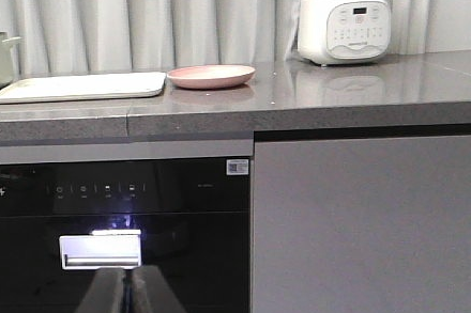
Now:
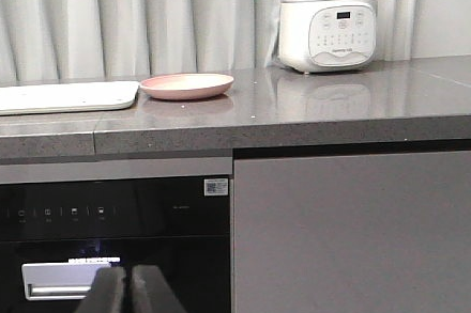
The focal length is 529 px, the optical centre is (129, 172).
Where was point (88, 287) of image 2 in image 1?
[118, 259]
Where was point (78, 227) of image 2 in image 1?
[110, 202]
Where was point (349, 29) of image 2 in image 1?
[365, 23]
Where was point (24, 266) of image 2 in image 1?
[61, 238]
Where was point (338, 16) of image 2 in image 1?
[355, 11]
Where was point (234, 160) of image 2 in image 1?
[255, 142]
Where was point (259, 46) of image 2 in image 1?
[279, 41]
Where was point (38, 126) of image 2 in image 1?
[75, 111]
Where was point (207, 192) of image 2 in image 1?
[229, 172]
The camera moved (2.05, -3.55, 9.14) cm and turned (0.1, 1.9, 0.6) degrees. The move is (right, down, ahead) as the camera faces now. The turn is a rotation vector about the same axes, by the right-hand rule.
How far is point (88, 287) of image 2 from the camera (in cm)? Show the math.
Same point in image 1: (118, 259)
Lens distortion: small
Without the rotation = (118, 259) rotated by (-0.1, -1.9, -0.6) degrees = (101, 260)
Parallax in y = 260 − 287 = -27 px
Pixels from centre = 260 − 172 = 88 px
Depth = (focal length × move down − pixels from centre × move ahead) / parallax = (529 × (-3.55) − 88 × 9.14) / (-27) = (-1877.95 − 804.32) / (-27) = -2682.27 / (-27) = 99.3 cm
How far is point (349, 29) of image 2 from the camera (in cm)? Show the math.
Same point in image 1: (365, 23)
Lens distortion: small
Without the rotation = (365, 23) rotated by (-0.1, -1.9, -0.6) degrees = (343, 24)
Parallax in x = 343 − 349 = -6 px, too small to triangulate
Depth by eye ≈ 119.7 cm
